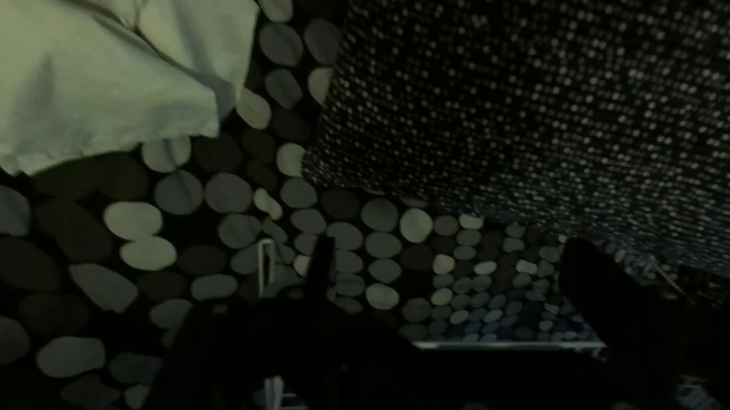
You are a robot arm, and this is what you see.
camera depth of the surface at [220, 310] (cm) = 10.5
